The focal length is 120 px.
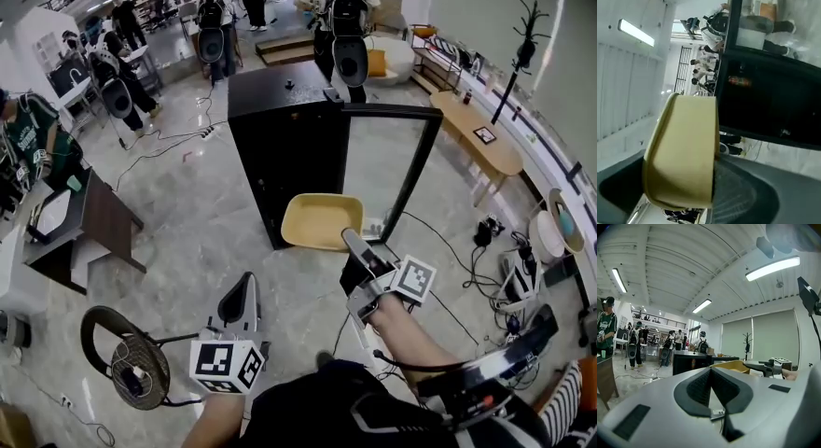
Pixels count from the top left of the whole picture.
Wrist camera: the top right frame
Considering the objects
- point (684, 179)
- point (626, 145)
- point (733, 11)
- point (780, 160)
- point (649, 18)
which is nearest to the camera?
point (684, 179)

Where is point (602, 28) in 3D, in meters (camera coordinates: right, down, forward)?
(-1.554, -1.254, 1.150)

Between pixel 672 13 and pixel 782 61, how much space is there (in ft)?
12.97

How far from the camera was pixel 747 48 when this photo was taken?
43.1cm

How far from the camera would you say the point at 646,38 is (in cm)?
193.5

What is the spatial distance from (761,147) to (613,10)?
337.6cm

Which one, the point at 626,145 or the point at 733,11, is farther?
the point at 626,145

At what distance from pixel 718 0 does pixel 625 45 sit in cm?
280.8

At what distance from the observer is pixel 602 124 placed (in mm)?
1766

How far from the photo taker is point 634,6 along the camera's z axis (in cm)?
161.8

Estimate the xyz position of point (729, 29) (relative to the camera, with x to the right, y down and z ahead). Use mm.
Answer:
(86, -290, 395)

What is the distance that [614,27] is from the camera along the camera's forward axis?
1359 mm

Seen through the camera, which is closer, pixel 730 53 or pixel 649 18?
pixel 730 53

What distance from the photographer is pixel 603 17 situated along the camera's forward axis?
1073 millimetres

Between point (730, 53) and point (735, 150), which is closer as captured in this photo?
point (730, 53)

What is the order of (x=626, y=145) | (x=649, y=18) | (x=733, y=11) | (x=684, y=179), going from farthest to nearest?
(x=626, y=145), (x=649, y=18), (x=733, y=11), (x=684, y=179)

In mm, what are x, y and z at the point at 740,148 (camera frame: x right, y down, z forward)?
(681, 774, 2695)

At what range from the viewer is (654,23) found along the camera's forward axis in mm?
2501

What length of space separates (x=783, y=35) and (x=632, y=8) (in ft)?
8.90

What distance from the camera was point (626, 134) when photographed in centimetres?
247.0

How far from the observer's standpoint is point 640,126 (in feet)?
10.09

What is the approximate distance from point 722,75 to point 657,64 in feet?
11.31

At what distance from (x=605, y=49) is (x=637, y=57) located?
92.3 centimetres
